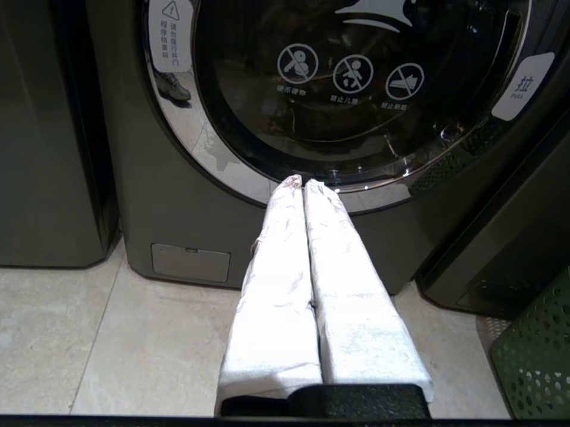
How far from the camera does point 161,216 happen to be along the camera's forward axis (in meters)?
0.702

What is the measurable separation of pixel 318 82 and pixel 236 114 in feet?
0.409

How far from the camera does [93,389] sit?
2.295ft

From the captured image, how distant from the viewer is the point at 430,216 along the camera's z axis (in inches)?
29.09

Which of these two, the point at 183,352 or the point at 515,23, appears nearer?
the point at 515,23

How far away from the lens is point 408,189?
66.9cm

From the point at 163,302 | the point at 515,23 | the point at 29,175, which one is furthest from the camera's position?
the point at 163,302

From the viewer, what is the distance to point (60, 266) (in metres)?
0.836

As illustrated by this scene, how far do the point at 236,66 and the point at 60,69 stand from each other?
0.247m

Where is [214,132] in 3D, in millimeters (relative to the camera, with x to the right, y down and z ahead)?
(-102, -116, 557)

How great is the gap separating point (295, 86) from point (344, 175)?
0.180 metres

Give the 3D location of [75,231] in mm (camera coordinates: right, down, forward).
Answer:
(-414, 35, 748)

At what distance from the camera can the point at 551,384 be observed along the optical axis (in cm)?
72.3

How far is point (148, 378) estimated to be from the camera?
73.4 centimetres

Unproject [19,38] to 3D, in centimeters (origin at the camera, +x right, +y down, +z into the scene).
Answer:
(-33.2, -21.9, 47.3)

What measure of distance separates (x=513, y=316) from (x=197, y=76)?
0.923 meters

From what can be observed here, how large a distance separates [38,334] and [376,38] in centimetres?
79.0

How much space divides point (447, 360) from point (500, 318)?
20.4cm

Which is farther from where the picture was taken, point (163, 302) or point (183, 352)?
point (163, 302)

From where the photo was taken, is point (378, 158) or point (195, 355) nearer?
point (378, 158)

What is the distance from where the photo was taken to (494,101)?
1.824 feet

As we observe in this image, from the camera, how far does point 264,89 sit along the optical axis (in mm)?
533

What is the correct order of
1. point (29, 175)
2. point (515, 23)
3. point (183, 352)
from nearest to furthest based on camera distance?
point (515, 23) < point (29, 175) < point (183, 352)
